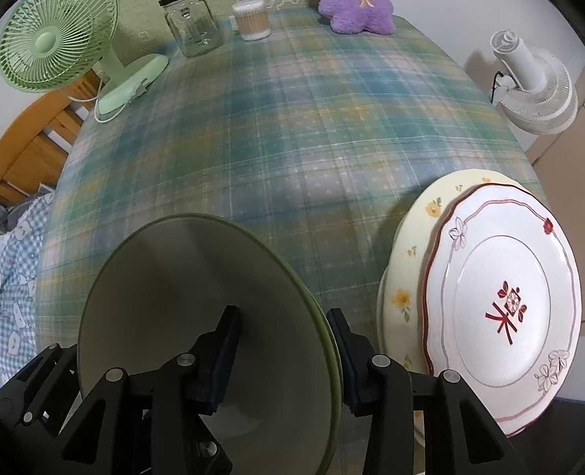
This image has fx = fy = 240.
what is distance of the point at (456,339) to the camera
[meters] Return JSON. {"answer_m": 0.123}
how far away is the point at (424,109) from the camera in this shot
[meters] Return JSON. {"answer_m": 0.223}
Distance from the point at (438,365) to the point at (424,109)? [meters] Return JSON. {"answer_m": 0.258}
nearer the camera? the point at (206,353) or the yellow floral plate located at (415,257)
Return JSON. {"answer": "point at (206,353)"}
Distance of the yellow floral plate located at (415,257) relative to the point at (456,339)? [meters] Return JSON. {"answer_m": 0.065}
